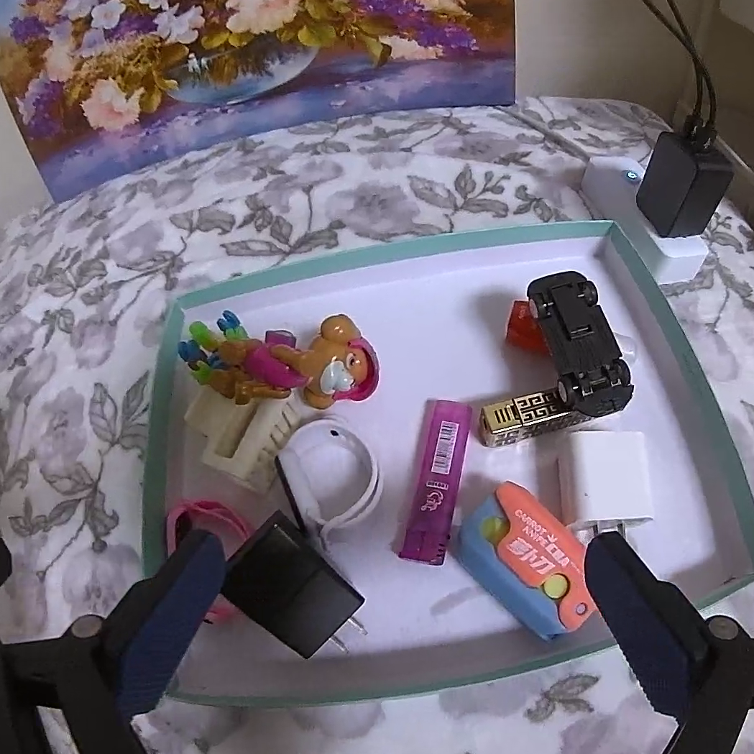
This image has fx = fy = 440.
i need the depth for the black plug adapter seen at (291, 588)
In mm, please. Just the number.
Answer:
158
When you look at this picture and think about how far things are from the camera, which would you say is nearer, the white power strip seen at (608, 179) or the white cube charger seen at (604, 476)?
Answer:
white cube charger
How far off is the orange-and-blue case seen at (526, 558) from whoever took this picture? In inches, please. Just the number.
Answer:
6.7
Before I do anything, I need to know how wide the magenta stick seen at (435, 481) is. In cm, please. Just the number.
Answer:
2.0
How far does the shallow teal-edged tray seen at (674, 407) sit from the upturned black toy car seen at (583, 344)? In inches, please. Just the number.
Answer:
3.1
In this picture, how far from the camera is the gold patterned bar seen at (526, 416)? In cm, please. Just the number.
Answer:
20.1
